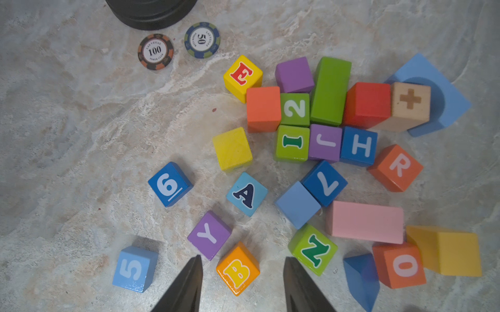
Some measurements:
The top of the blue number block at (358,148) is 1.7cm above the table.
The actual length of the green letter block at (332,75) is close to 6.4cm.
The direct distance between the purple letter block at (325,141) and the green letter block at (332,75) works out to 6.3cm.
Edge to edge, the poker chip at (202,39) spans 4.1cm.
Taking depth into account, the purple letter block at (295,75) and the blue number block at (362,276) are 17.9cm apart.
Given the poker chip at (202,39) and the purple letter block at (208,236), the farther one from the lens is the poker chip.
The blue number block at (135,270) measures 3.4cm across.
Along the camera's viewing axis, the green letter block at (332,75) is 17.3cm out.
